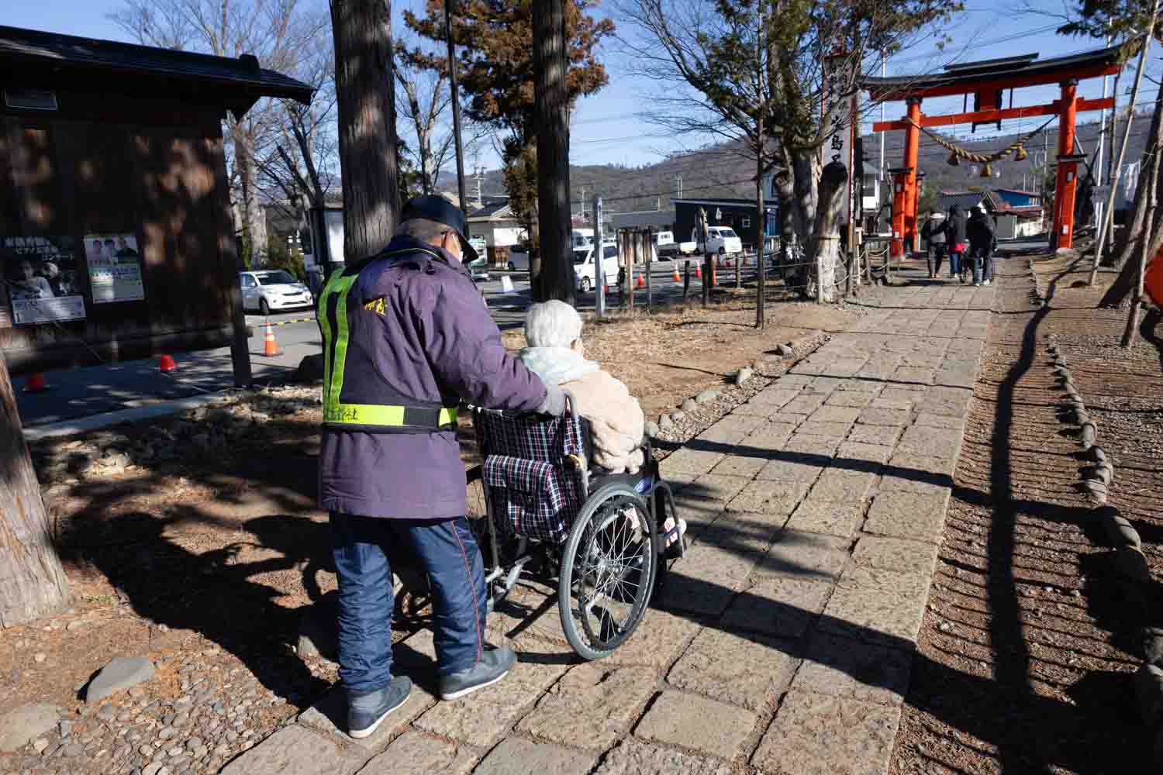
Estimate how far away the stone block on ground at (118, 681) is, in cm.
284.0
